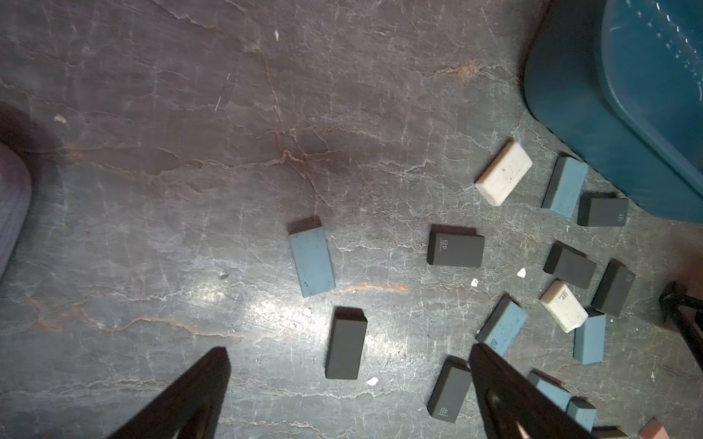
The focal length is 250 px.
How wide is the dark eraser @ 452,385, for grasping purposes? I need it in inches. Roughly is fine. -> 1in.
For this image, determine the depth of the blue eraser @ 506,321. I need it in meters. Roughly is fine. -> 0.21m.
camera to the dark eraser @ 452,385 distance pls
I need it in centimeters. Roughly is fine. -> 21cm.
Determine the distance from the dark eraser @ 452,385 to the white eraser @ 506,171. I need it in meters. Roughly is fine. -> 0.17m.
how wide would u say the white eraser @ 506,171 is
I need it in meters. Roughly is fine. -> 0.03m.
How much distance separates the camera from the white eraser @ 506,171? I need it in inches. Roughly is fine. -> 8in.
